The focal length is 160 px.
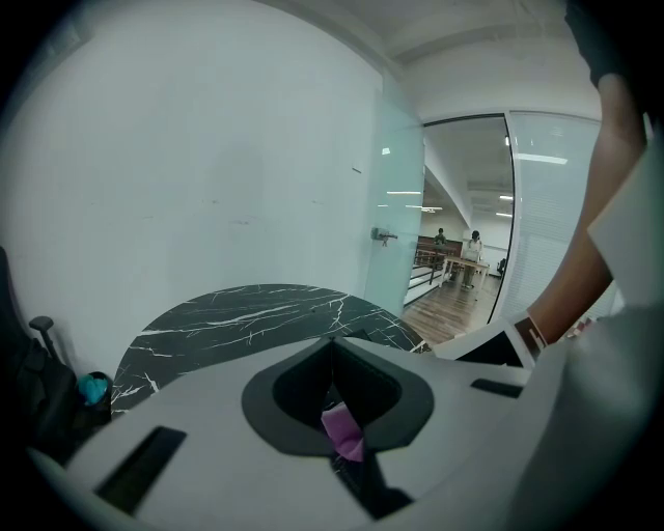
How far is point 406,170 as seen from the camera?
1.197 m

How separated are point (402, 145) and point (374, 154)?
41.7 cm

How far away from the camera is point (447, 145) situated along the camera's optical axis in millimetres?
1888

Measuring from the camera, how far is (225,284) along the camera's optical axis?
61.5cm

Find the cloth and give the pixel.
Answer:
(342, 430)

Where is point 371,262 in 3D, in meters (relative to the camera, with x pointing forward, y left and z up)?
(1.155, -0.306, 0.001)

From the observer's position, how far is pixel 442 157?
2.051m

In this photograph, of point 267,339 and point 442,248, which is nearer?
point 267,339

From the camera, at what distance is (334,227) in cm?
91.7

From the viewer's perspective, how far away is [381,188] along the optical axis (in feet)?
3.512

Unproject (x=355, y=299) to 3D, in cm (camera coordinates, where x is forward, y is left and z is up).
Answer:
(67.1, -10.5, -15.9)

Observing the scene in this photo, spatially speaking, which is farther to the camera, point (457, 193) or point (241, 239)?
point (457, 193)

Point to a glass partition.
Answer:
[399,207]

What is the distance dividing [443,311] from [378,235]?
231.0 cm

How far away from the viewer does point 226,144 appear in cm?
49.3

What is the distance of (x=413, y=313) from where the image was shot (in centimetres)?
215.6

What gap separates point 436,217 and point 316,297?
4.693m

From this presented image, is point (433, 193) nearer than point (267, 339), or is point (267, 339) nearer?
point (267, 339)

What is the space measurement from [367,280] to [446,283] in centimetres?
405.4
